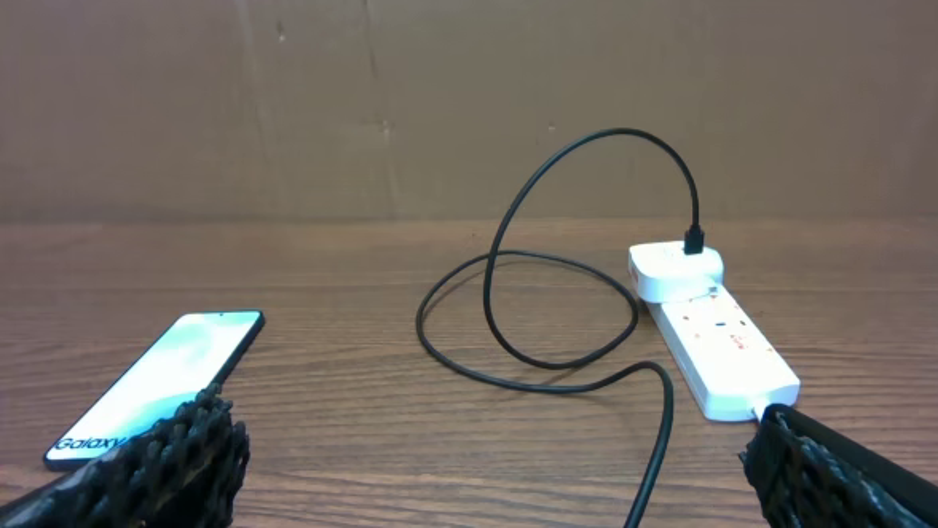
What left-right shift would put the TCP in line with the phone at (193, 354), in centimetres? left by 24.5 cm
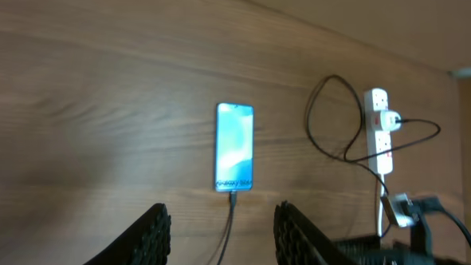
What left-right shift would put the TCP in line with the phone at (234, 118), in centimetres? right by 3.3 cm
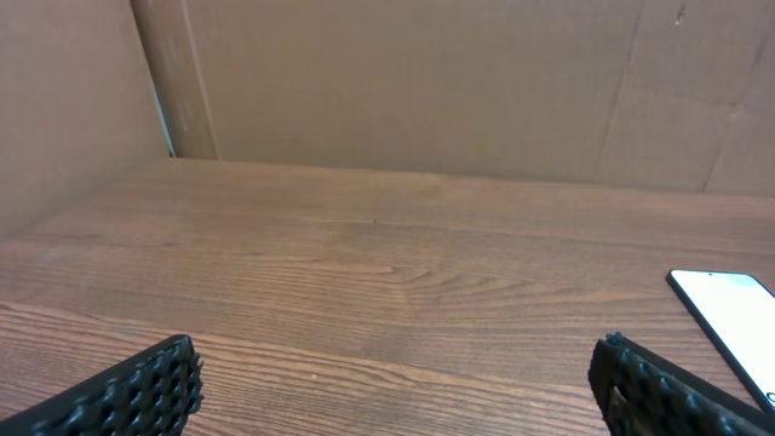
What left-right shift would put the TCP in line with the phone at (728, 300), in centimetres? right by 29.5 cm
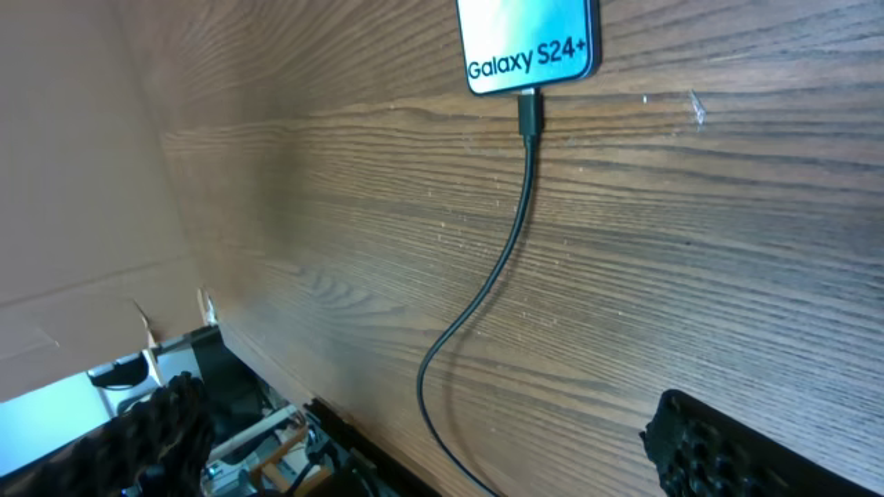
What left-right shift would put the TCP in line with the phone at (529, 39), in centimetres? right by 4.1 cm
